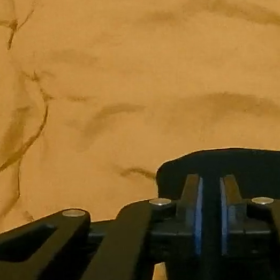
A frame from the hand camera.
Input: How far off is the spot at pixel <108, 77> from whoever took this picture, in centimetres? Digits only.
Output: 25.2
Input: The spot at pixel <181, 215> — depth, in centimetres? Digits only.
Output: 10.6
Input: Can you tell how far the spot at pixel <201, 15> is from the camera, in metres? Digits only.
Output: 0.303
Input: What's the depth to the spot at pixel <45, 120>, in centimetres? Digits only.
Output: 22.7
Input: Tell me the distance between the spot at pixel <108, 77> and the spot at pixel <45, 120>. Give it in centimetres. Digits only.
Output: 5.1
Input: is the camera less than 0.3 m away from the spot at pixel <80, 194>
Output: yes
